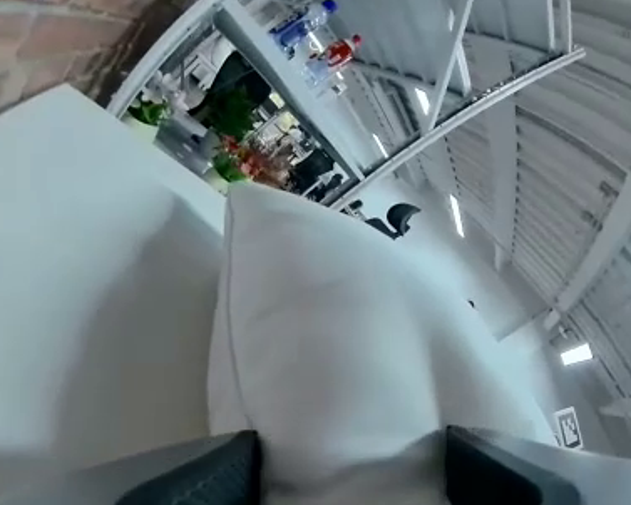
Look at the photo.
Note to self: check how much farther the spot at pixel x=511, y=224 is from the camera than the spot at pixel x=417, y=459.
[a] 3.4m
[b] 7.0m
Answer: [a] 3.4m
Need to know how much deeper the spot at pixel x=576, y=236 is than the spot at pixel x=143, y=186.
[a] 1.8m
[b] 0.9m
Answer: [a] 1.8m
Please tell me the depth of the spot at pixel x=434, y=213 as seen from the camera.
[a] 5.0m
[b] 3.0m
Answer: [a] 5.0m
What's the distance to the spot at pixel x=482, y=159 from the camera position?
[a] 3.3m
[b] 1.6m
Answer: [a] 3.3m
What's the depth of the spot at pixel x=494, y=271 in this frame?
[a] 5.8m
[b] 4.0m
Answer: [b] 4.0m
